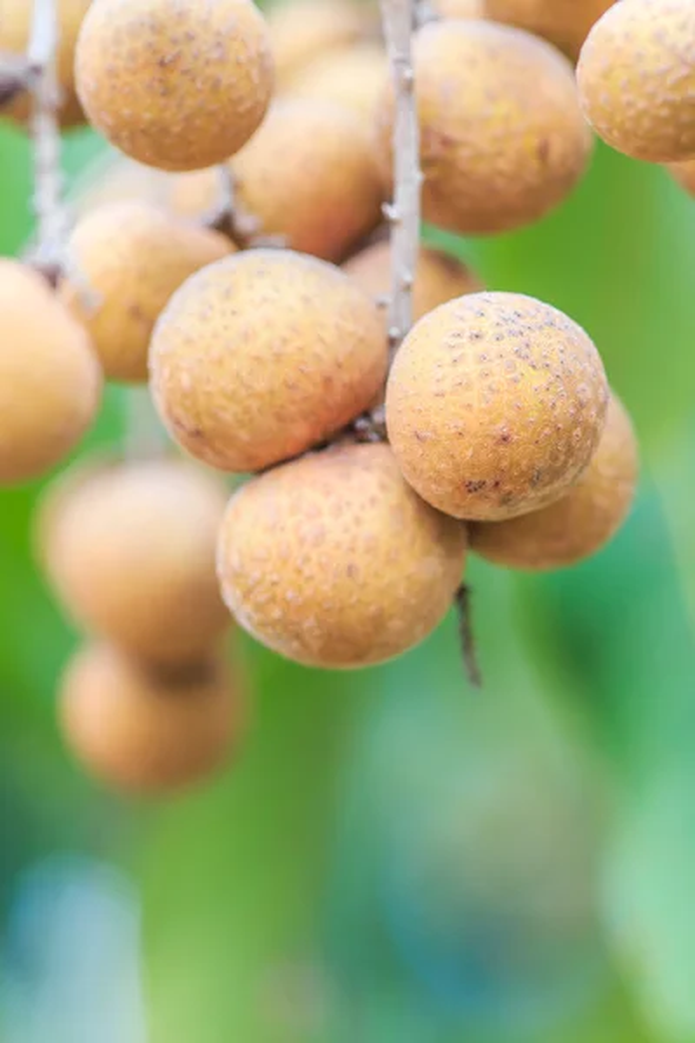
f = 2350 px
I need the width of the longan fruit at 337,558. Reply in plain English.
The physical width of the longan fruit at 337,558 comes out to 2.6 cm.
